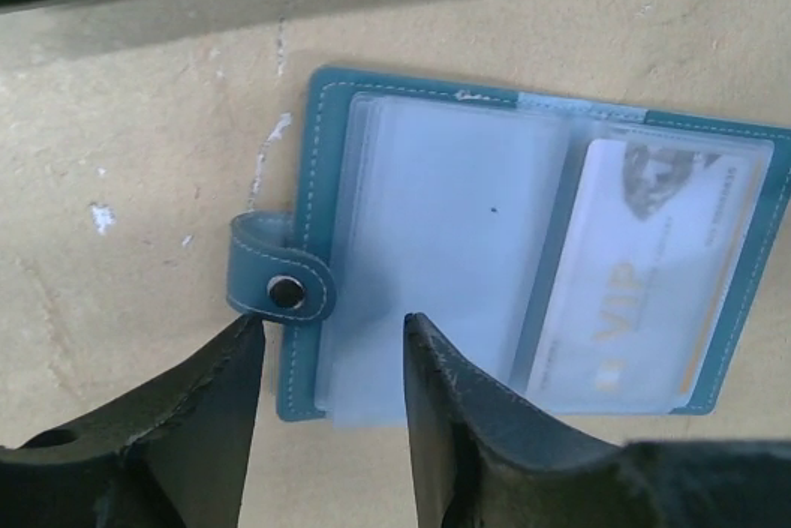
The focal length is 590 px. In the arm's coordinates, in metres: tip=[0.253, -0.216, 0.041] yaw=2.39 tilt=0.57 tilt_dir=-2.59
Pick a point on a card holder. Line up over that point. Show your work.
Card holder: pixel (585, 242)
Spot straight below the gripper: (331, 324)
Offset right in the image: about 0.078 m
Offset up in the image: about 0.014 m
Image right, in the arm's axes = (cos(yaw), sin(yaw)) = (cos(2.39), sin(2.39)) = (-0.731, 0.683)
Image up, in the arm's axes = (-sin(yaw), cos(yaw)) = (-0.683, -0.731)
Move = offset right * image right + offset up * image up = 0.078 * (-0.731, 0.683) + 0.014 * (-0.683, -0.731) = (-0.067, 0.043) m
Goal = tip + move = (0.253, -0.216) + (-0.067, 0.043) = (0.186, -0.173) m
Length of the move = sqrt((-0.067)^2 + 0.043^2) = 0.080 m
Lined up already (within 0.02 m)? 0.080 >= 0.02, so no
